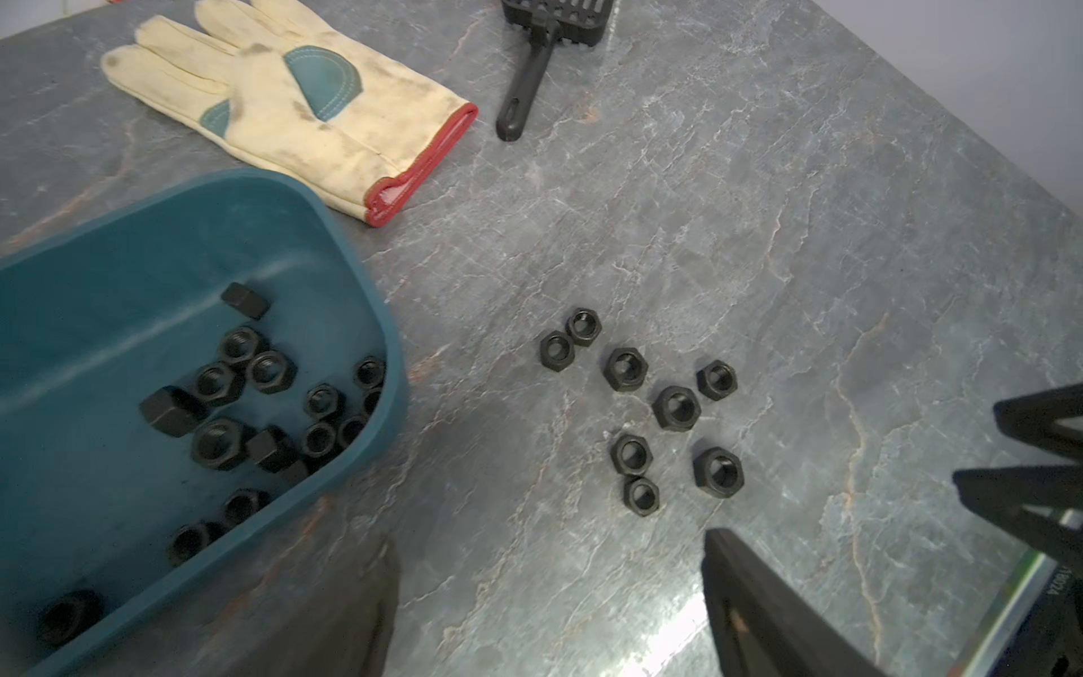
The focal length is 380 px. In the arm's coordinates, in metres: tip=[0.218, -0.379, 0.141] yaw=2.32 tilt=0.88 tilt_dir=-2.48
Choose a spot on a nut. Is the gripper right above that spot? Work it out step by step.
Nut: at (716, 466)
Spot straight below the gripper: (524, 525)
Offset right in the image ≈ 0.114 m
Offset up in the image ≈ 0.028 m
Image right, in the arm's axes = (cos(yaw), sin(yaw)) = (cos(2.32), sin(2.32)) = (-0.681, 0.732)
Image up, in the arm's axes = (-sin(yaw), cos(yaw)) = (-0.732, -0.681)
Move = offset right × image right + offset up × image up = 0.114 × (-0.681, 0.732) + 0.028 × (-0.732, -0.681) = (-0.098, 0.064) m
New position = tip + move = (0.218, -0.379) + (-0.098, 0.064) = (0.120, -0.315) m
Length of the move = √((-0.098)² + 0.064²) = 0.117 m
Lined up (within 0.02 m)? 0.117 ≥ 0.02, so no
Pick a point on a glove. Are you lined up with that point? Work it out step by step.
Glove: at (306, 104)
Spot straight below the gripper: (524, 525)
Offset right in the image ≈ -0.164 m
Offset up in the image ≈ 0.263 m
Image right, in the arm's axes = (cos(yaw), sin(yaw)) = (cos(2.32), sin(2.32)) = (-0.681, 0.732)
Image up, in the arm's axes = (-sin(yaw), cos(yaw)) = (-0.732, -0.681)
Move = offset right × image right + offset up × image up = -0.164 × (-0.681, 0.732) + 0.263 × (-0.732, -0.681) = (-0.081, -0.299) m
New position = tip + move = (0.218, -0.379) + (-0.081, -0.299) = (0.137, -0.678) m
Length of the move = √((-0.081)² + (-0.299)²) = 0.310 m
Lined up (within 0.02 m)? 0.310 ≥ 0.02, so no
